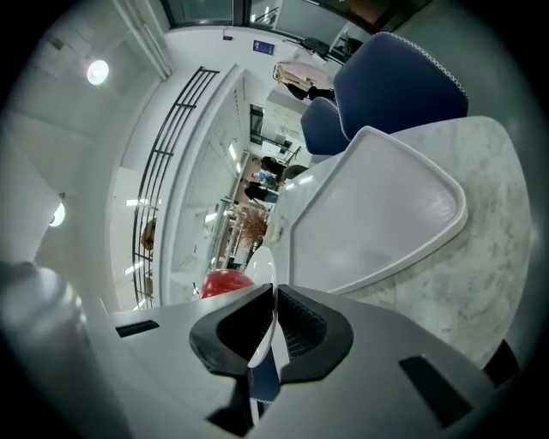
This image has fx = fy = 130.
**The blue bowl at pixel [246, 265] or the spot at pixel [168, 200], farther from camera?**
I don't see a blue bowl.

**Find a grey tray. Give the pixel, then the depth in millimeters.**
[377, 210], 163 millimetres

